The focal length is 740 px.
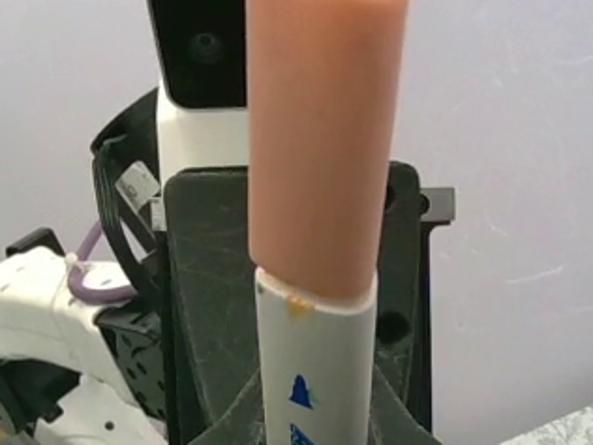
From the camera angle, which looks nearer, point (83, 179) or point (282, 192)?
point (282, 192)

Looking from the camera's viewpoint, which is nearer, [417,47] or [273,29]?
[273,29]

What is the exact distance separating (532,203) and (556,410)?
0.24 m

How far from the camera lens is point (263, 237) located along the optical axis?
0.260 feet

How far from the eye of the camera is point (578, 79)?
0.71 m

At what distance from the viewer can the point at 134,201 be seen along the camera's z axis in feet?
0.91

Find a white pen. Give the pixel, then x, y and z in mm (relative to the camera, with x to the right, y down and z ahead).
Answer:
(325, 444), at (4, 28, 90)

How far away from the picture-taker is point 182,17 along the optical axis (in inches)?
7.37

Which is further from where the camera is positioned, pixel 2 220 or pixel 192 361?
pixel 2 220

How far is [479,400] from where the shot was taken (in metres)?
0.80

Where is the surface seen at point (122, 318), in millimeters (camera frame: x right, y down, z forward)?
(-81, 45, 348)

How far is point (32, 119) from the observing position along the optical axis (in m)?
0.74

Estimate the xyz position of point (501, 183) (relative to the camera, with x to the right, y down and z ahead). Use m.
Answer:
(0.208, -0.039, 0.742)

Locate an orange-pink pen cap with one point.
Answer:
[327,107]

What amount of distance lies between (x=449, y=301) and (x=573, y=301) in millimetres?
132

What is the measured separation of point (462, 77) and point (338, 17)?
0.69m

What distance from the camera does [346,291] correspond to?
3.14 inches

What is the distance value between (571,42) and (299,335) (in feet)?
2.31

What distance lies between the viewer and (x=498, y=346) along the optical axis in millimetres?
783
